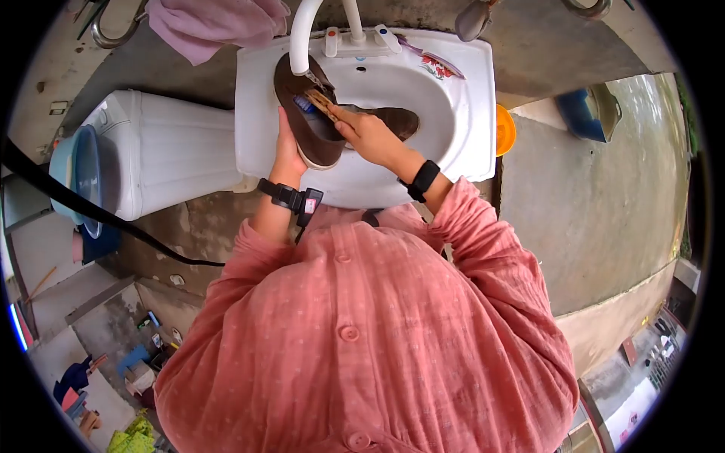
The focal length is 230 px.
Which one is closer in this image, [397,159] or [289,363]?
[289,363]

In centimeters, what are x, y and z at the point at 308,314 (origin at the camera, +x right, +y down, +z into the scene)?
(-3.9, 9.1, 19.0)

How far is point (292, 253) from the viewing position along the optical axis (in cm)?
37.7

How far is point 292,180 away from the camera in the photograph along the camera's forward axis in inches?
15.09

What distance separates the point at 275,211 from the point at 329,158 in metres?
0.122

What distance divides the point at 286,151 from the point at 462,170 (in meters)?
0.363

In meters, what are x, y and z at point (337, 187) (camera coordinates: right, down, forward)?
(-0.034, -0.055, 0.510)

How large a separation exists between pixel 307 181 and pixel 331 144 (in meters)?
0.197

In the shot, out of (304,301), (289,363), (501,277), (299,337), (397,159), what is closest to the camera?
(289,363)

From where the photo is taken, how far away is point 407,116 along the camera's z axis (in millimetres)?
530

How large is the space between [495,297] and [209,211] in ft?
5.370

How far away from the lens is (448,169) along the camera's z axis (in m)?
0.466

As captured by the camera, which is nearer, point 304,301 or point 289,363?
point 289,363

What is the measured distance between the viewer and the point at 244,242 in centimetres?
33.4

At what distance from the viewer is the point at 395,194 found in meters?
0.516

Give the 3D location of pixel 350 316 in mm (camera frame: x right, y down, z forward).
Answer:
(-2, 90, 186)

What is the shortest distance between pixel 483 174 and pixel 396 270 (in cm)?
37.3

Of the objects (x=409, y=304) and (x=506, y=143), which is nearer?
(x=409, y=304)

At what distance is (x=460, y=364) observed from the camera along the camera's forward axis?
5.34 inches

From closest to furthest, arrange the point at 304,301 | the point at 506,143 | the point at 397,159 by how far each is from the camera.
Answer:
the point at 304,301, the point at 397,159, the point at 506,143

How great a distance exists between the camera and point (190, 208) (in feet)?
4.503

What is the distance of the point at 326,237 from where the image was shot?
30.0 cm

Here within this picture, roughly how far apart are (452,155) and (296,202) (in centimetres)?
33.7
